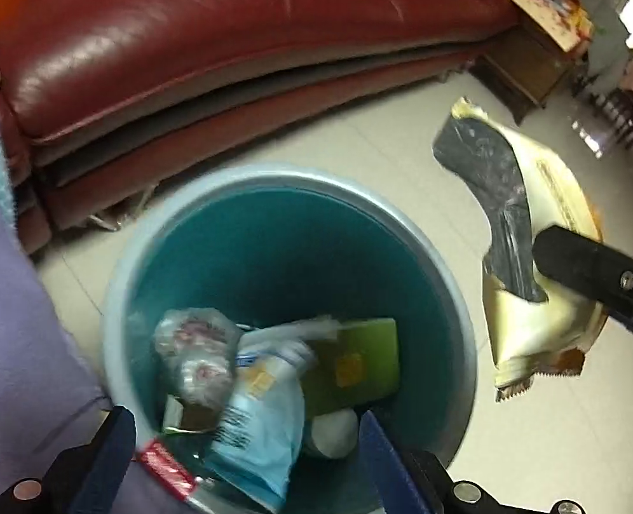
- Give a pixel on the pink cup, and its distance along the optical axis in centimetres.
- Not visible.
- Where in the image do you see a cream wrapper, and how far from the camera (in centimetres)?
- (539, 321), 12.0 centimetres
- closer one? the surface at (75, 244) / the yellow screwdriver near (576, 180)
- Not in view.
- Give a pixel on the maroon leather sofa, and its distance along the optical axis in centimetres.
- (224, 30), 41.1 centimetres
- What distance is the round blue bin near (458, 309) from the camera at?
- Approx. 25.1 centimetres.
- Estimate the distance from the camera to the surface at (388, 169).
- Approx. 96.6 centimetres.
- Find a pale tiled floor and give the pixel.
- (382, 156)
